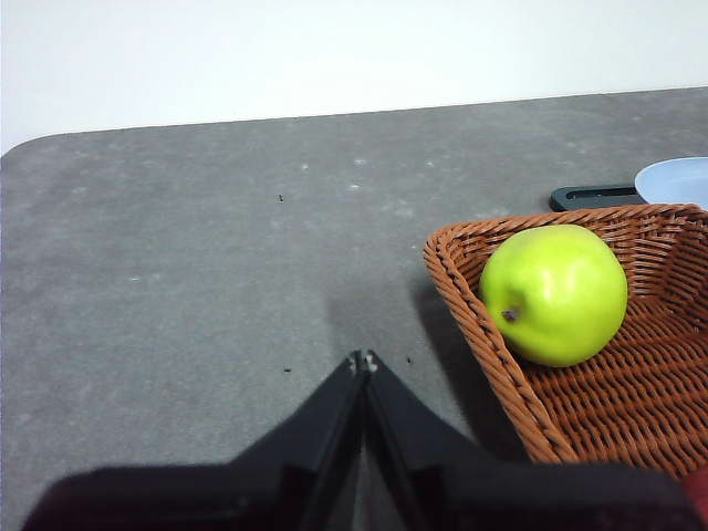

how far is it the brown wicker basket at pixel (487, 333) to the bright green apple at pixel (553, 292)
0.041 metres

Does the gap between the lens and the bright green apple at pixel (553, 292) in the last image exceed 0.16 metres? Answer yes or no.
yes

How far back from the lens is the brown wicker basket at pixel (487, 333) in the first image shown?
0.225 metres

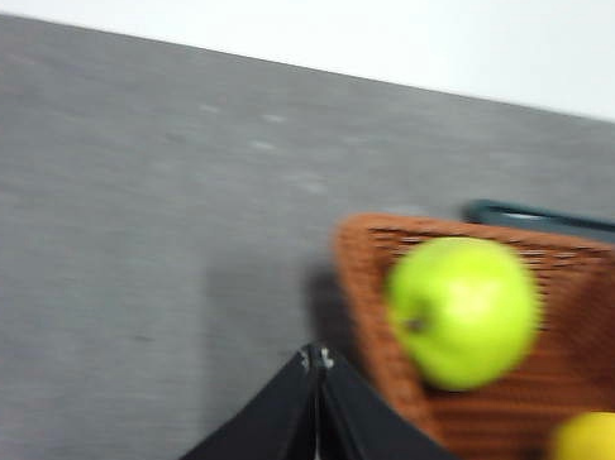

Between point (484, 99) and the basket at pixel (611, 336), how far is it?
0.543 metres

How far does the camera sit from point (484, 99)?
0.808 metres

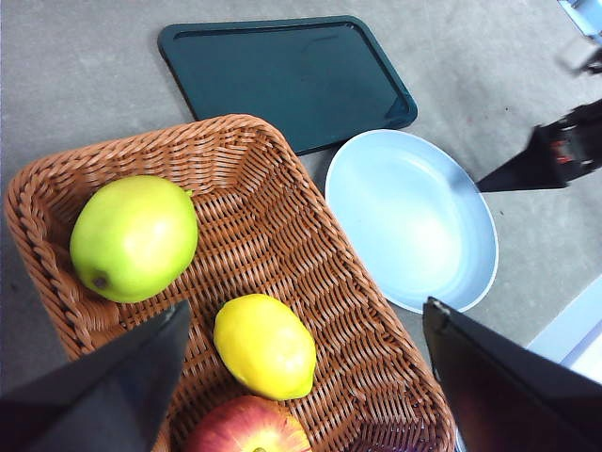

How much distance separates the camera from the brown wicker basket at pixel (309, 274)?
0.344 metres

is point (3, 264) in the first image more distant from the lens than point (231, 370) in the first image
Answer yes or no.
yes

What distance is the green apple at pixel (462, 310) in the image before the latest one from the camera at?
0.248 metres

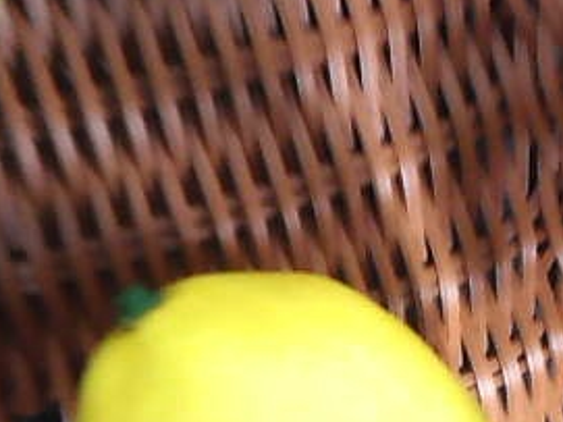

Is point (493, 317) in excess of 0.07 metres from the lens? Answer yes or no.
yes

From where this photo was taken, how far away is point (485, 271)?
0.163 metres

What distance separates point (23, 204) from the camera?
0.142 metres

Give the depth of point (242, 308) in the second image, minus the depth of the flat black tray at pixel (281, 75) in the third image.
-0.134 metres

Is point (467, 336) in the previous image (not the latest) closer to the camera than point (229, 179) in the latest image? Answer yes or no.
yes

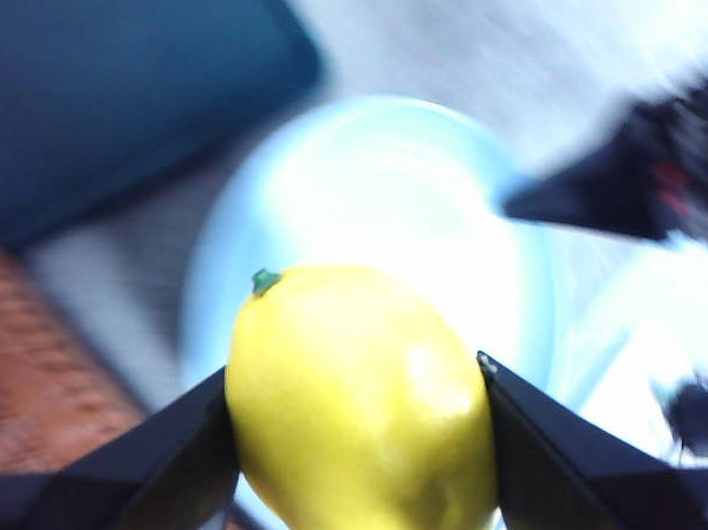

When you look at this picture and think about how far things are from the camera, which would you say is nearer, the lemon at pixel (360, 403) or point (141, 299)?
the lemon at pixel (360, 403)

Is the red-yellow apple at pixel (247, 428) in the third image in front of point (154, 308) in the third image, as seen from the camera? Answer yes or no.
yes

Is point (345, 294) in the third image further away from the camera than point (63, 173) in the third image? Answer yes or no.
yes

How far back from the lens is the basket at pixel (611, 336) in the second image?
0.328 metres

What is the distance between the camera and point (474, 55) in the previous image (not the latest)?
0.156 metres

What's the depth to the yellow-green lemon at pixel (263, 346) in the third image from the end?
0.266 metres

